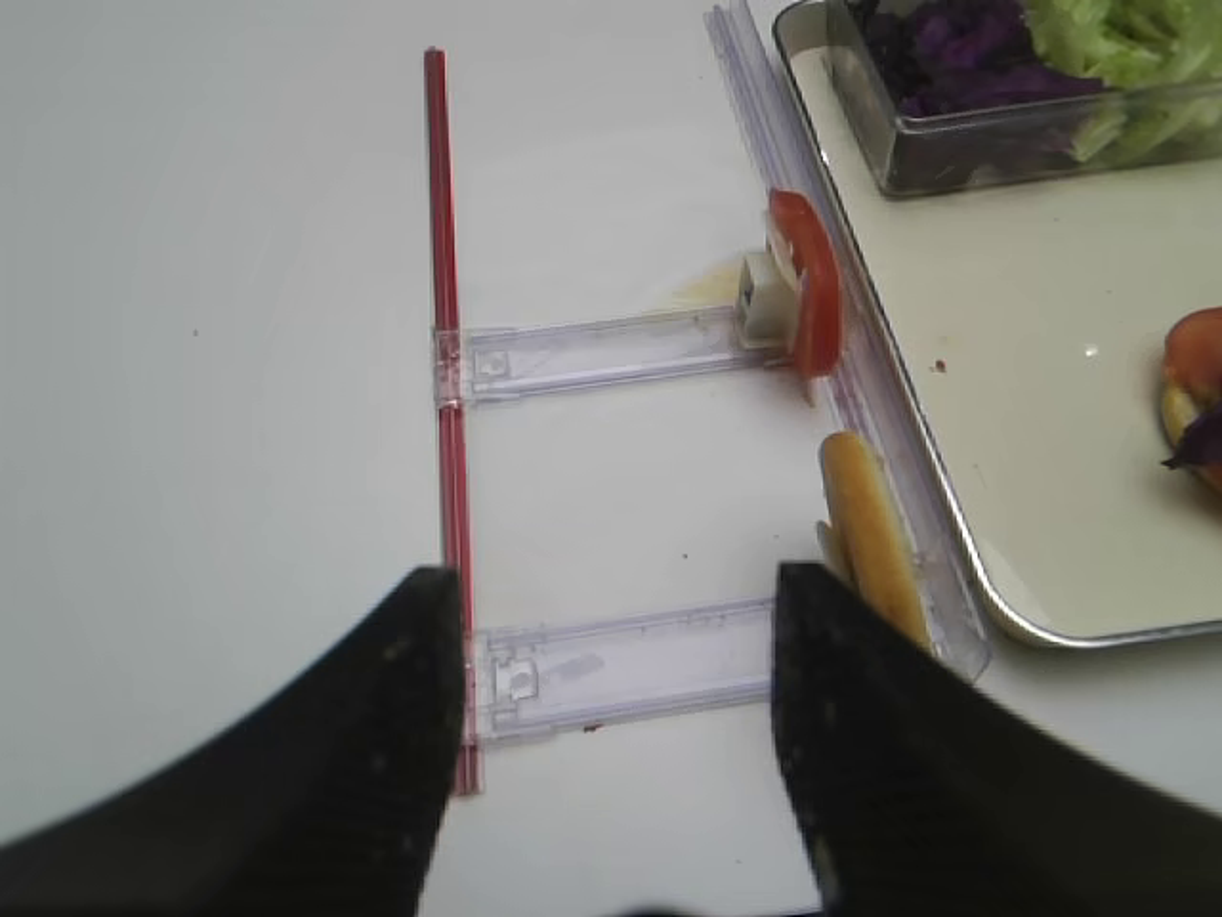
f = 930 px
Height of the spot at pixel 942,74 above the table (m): 0.035
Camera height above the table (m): 0.330
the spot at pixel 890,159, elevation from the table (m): 0.022
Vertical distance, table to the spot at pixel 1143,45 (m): 0.035
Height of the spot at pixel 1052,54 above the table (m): 0.037
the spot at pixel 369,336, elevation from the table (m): 0.000
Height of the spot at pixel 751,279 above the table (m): 0.039
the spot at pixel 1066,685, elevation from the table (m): 0.000
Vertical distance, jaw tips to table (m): 0.213
